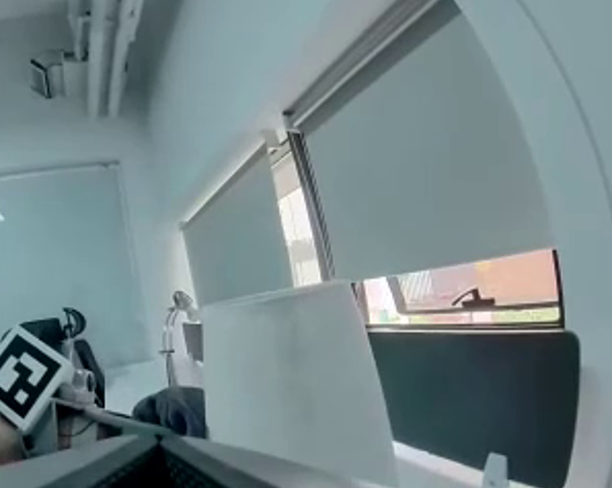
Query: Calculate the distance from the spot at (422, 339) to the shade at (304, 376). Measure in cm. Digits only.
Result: 47.7
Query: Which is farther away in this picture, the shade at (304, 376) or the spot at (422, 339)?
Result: spot at (422, 339)
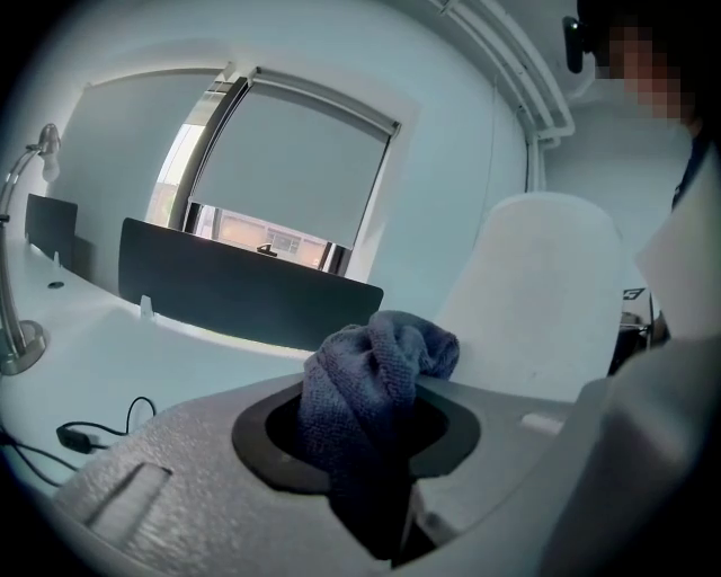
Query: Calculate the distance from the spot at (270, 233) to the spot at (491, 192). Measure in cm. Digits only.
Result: 130.0
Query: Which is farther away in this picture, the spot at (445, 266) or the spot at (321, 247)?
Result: spot at (321, 247)
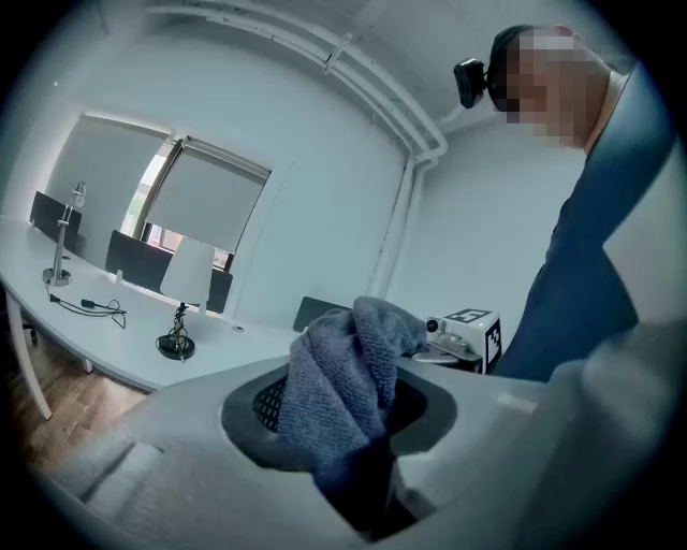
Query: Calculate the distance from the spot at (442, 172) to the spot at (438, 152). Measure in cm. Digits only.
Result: 22.3
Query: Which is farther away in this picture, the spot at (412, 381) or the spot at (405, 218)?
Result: spot at (405, 218)
